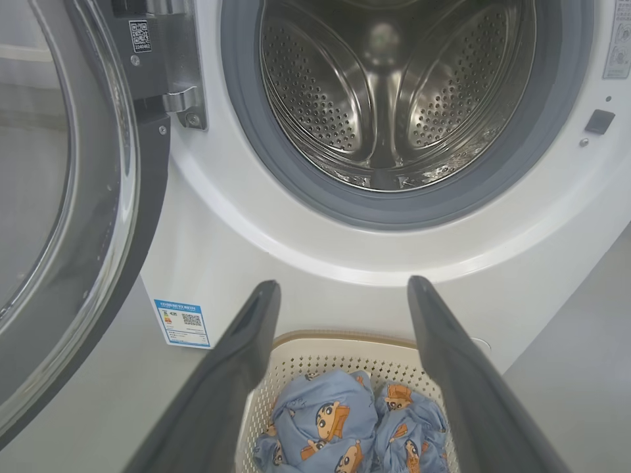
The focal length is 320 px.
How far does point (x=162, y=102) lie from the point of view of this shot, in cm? About 28.2 cm.
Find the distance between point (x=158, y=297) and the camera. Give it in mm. About 475 mm.
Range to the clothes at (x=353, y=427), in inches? About 15.8 in.
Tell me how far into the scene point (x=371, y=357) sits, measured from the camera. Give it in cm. About 47.3 cm.
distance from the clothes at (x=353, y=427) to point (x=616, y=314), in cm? About 73.5 cm.
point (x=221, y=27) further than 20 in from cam Nope.
